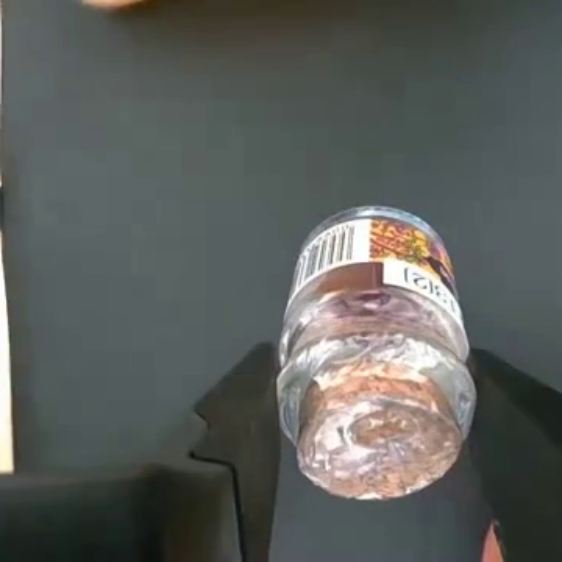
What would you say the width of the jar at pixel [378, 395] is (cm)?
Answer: Looks like 3.5 cm.
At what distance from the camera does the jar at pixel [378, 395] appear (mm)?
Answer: That's 82 mm.
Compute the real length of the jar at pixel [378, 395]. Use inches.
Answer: Best guess, 2.4 in.
